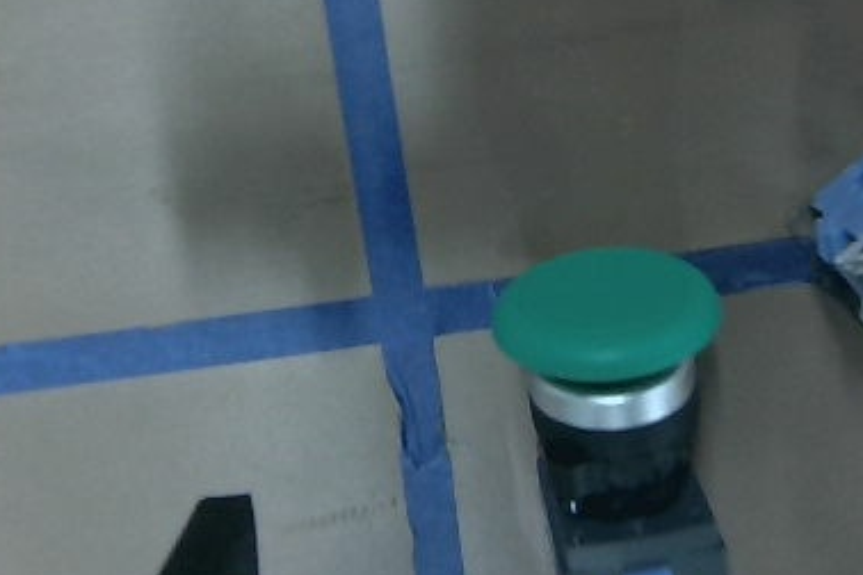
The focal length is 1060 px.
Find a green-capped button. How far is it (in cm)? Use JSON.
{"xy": [597, 316], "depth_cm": 17.6}
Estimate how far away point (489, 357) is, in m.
0.210
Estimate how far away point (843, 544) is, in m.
0.225
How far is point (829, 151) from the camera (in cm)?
20.6
